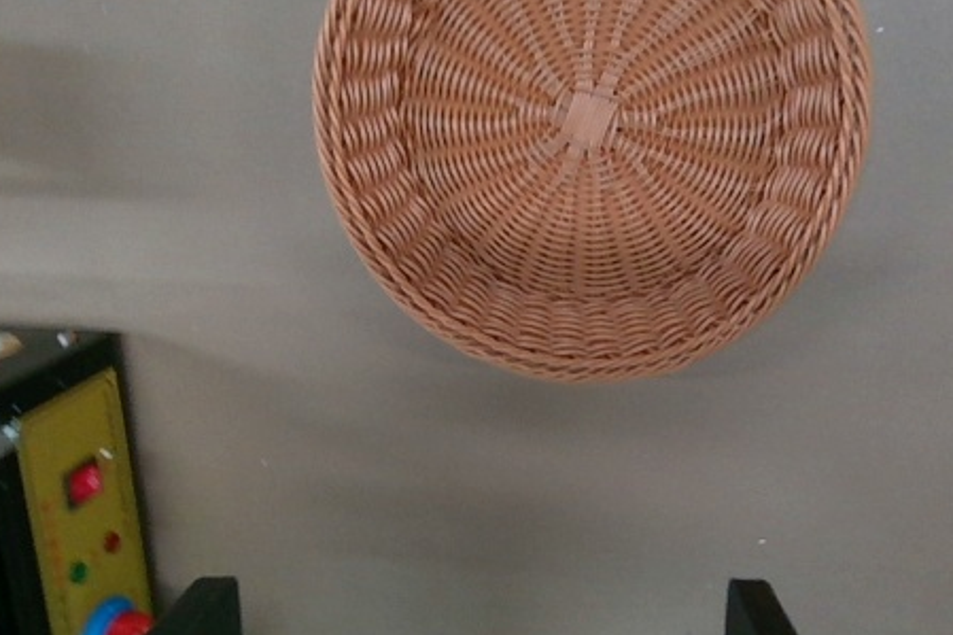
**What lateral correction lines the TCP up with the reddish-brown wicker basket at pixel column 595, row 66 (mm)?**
39 to the right

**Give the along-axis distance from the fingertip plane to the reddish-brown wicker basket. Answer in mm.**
334

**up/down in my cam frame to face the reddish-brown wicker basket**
up

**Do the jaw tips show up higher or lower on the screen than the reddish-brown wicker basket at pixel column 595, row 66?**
lower

